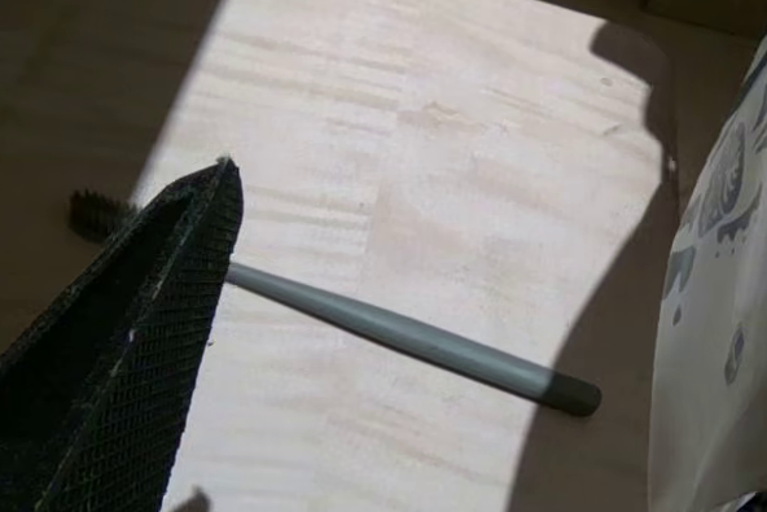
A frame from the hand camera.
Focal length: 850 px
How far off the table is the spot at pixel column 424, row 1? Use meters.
About 0.000 metres

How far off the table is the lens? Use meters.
About 0.250 metres

